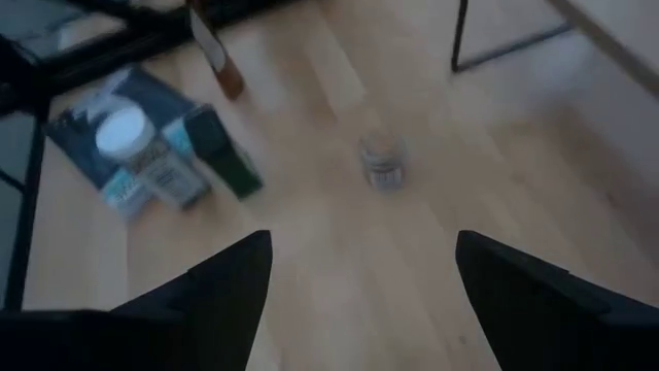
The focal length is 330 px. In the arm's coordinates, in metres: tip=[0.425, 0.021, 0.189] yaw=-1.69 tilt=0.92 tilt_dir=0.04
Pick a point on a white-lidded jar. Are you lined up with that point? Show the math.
White-lidded jar: pixel (131, 143)
Going straight down, the gripper lands at: (392, 328)
Gap right in the picture ≈ -0.195 m
Gap up in the picture ≈ 0.128 m
Picture right, in the arm's axes = (cos(yaw), sin(yaw)) = (cos(-1.69), sin(-1.69)) = (-0.119, -0.993)
Picture up, in the arm's axes = (-sin(yaw), cos(yaw)) = (0.993, -0.119)
Move = gap right × picture right + gap up × picture up = -0.195 × (-0.119, -0.993) + 0.128 × (0.993, -0.119) = (0.150, 0.178) m
Target = tip + move = (0.425, 0.021) + (0.150, 0.178) = (0.575, 0.199) m
Length of the move = √(0.150² + 0.178²) = 0.233 m
Lined up (within 0.02 m)? 0.233 ≥ 0.02, so no
